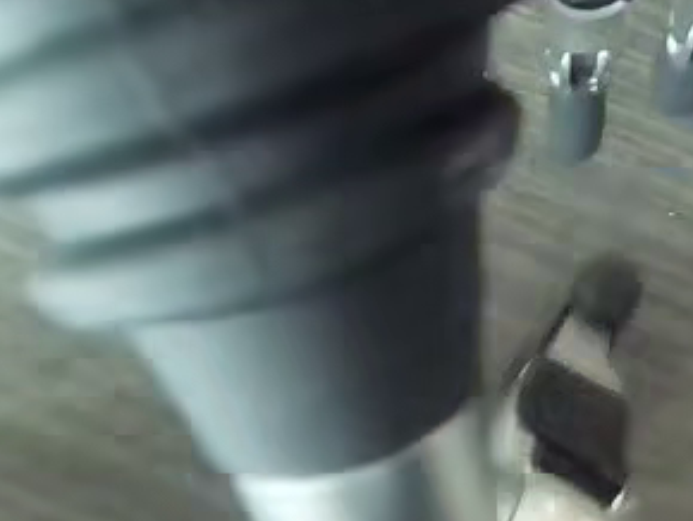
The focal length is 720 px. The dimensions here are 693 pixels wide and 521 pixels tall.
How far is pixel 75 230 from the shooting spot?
66mm

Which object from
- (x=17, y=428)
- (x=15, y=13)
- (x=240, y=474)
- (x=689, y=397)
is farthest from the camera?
(x=17, y=428)

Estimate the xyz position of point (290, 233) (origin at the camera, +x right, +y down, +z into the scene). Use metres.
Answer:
(-0.004, -0.002, 0.062)

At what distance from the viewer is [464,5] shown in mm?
65

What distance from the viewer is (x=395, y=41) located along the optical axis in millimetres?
62

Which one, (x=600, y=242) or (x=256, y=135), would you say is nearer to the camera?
(x=256, y=135)

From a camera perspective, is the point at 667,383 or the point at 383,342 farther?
the point at 667,383

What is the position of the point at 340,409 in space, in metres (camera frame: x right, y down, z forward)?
(0.000, 0.015, 0.072)

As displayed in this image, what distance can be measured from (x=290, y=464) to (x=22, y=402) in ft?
2.383

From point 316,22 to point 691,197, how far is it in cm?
54.6

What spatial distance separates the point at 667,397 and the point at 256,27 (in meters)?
0.581

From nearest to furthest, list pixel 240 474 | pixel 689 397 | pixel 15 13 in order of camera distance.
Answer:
pixel 15 13
pixel 240 474
pixel 689 397

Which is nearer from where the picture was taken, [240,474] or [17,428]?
[240,474]

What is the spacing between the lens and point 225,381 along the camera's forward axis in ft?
0.233

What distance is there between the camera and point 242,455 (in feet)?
0.256

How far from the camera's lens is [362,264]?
6.6cm

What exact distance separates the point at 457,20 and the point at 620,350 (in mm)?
551

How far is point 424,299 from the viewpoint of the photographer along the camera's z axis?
7.2 centimetres

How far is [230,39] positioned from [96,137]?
0.013 m

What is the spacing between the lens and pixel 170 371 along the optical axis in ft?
0.245

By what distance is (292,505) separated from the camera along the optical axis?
7.8 centimetres

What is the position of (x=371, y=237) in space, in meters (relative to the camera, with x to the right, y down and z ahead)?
(0.002, -0.002, 0.065)
